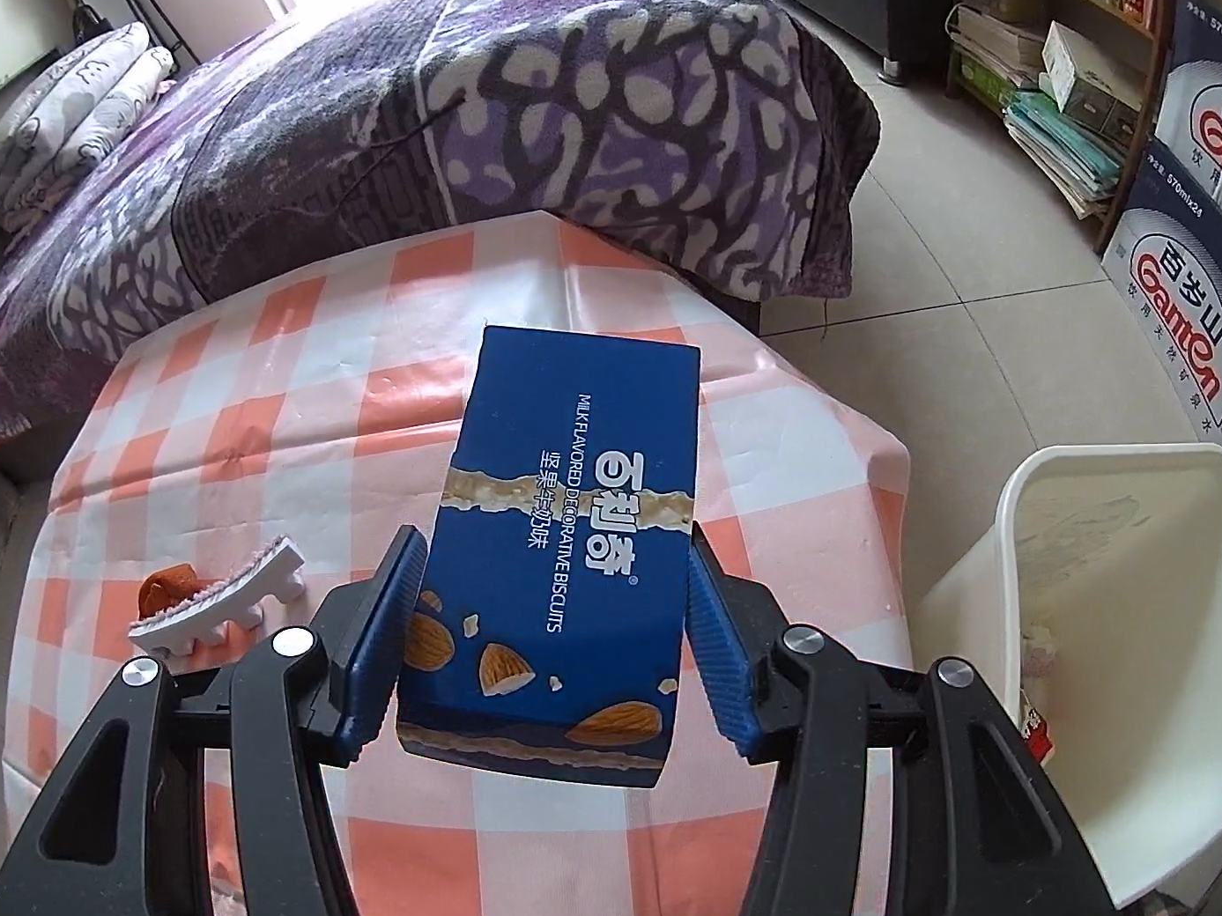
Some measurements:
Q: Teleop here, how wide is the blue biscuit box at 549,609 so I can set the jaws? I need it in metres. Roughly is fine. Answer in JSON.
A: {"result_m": 0.05}
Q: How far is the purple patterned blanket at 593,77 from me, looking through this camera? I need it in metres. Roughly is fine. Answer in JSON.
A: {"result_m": 0.31}
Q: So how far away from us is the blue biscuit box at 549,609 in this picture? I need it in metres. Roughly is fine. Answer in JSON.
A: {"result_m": 0.10}
